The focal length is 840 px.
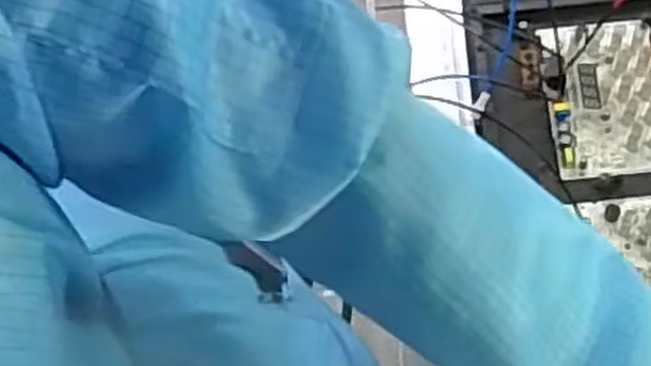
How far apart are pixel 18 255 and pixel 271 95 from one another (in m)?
0.09

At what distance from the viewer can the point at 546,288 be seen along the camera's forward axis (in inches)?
13.06

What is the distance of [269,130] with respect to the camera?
11.33 inches

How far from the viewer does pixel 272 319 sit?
1.637 feet

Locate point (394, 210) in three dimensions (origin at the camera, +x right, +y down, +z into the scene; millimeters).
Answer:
(25, 10, 304)

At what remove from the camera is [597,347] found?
1.092 feet

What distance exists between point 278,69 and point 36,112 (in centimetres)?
7.6

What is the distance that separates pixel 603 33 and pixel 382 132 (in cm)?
43.4

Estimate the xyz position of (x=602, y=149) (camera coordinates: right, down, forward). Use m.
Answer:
(0.216, -0.027, 0.637)

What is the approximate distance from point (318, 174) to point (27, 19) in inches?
4.01

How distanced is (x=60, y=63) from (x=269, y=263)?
0.32 meters

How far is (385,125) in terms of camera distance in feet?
0.98

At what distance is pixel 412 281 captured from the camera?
12.27 inches

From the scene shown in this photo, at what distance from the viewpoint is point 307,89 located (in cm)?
29.1

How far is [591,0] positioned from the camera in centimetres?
68.6

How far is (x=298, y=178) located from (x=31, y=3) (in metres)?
0.10

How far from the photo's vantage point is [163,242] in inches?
18.45

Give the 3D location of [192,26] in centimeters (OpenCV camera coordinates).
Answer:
(-3.5, -4.3, 24.9)
